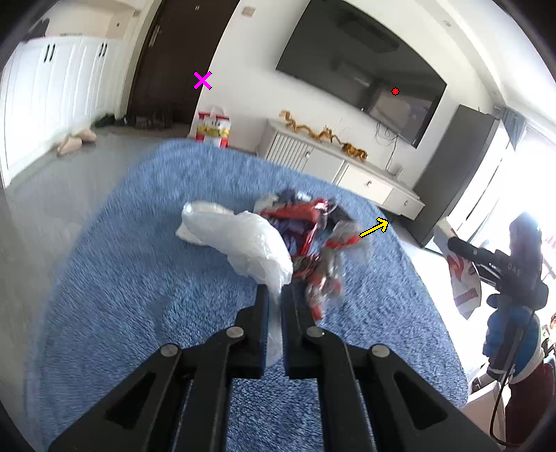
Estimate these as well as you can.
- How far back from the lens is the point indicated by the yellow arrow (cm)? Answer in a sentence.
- Its depth is about 50.9 cm.
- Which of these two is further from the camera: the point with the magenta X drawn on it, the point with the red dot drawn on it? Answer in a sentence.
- The point with the magenta X drawn on it sits farther back.
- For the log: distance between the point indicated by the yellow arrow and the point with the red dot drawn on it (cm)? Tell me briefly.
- About 167.8 cm.
